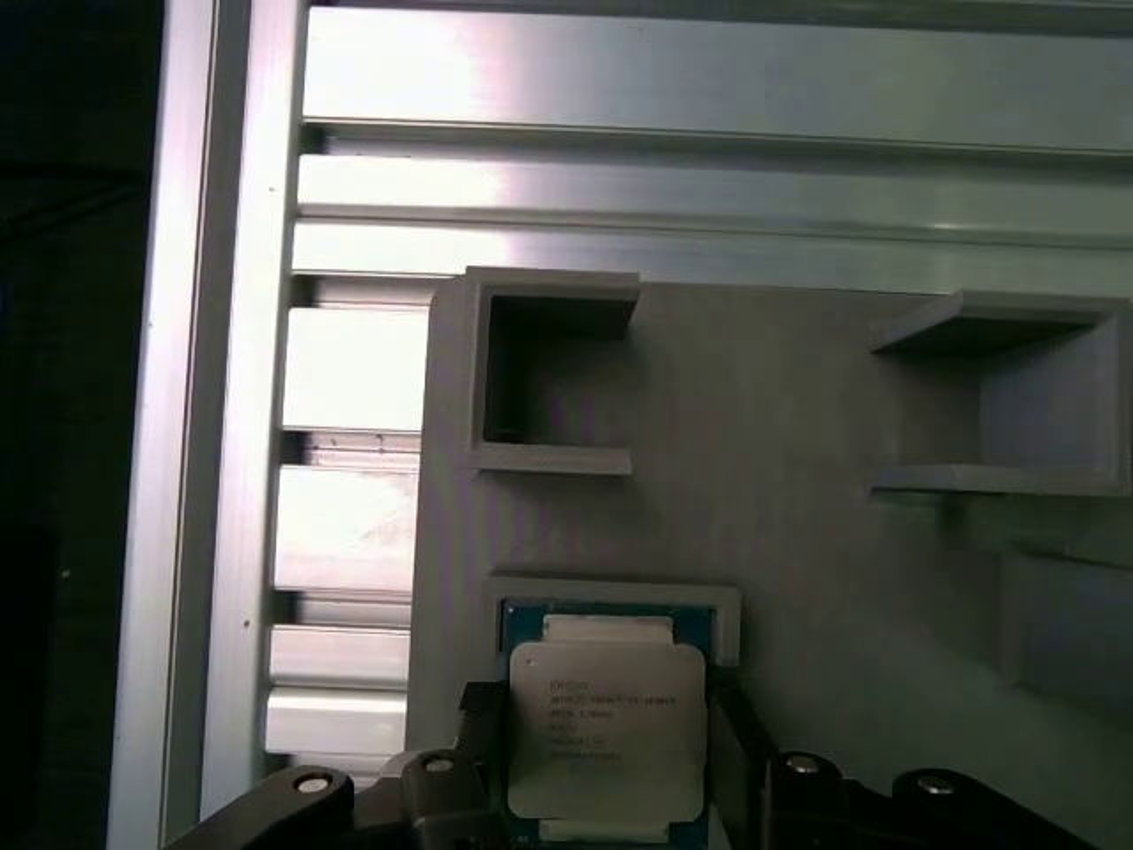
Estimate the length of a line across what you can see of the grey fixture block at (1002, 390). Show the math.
True size ≈ 3.8 cm
Endpoints: (1001, 492), (1004, 294)
Size in pixels = sqrt((1004 - 1001)^2 + (492 - 294)^2) = 198 px
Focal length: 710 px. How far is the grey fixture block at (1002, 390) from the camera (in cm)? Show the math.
Distance = focal length * true size / size in pixels = 710 * 3.8 / 198 = 13.6 cm
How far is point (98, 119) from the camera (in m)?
1.044
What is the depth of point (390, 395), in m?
0.178
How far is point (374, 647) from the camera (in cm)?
17.5
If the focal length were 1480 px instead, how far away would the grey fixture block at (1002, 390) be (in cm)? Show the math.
Distance = focal length * true size / size in pixels = 1480 * 3.8 / 198 = 28.4 cm
